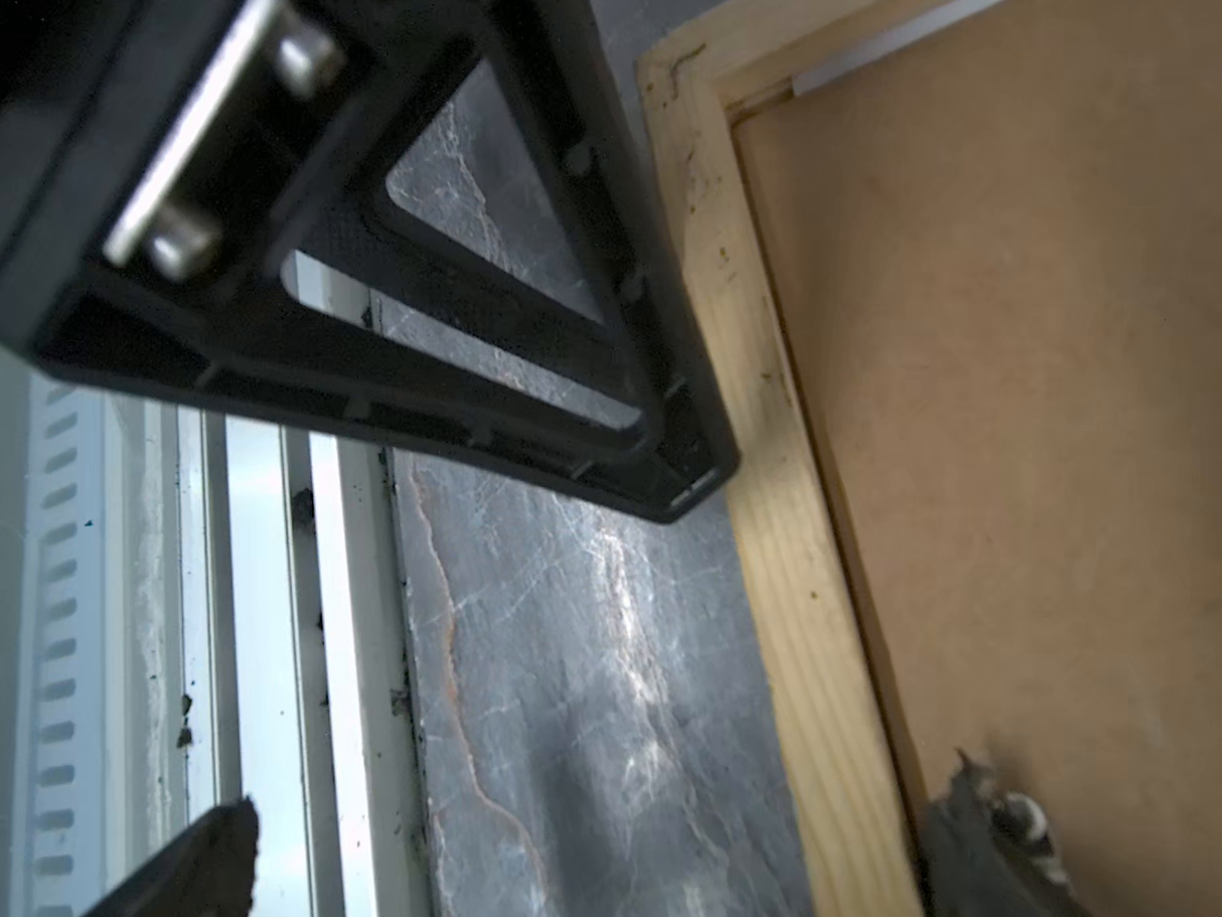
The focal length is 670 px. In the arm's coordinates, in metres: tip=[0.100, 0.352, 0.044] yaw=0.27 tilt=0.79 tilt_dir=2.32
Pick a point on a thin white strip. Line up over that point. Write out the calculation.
Thin white strip: at (966, 9)
Spot straight below the gripper: (659, 787)
Gap right in the picture: about 0.064 m
Gap up in the picture: about 0.124 m
Picture right, in the arm's axes = (cos(yaw), sin(yaw)) = (cos(0.27), sin(0.27)) = (0.964, 0.267)
Picture up, in the arm's axes = (-sin(yaw), cos(yaw)) = (-0.267, 0.964)
Move = gap right * picture right + gap up * picture up = 0.064 * (0.964, 0.267) + 0.124 * (-0.267, 0.964) = (0.029, 0.137) m
Target = tip + move = (0.100, 0.352) + (0.029, 0.137) = (0.129, 0.489) m
Length of the move = sqrt(0.029^2 + 0.137^2) = 0.140 m
Lined up before the move (within 0.02 m)? 0.140 >= 0.02, so no
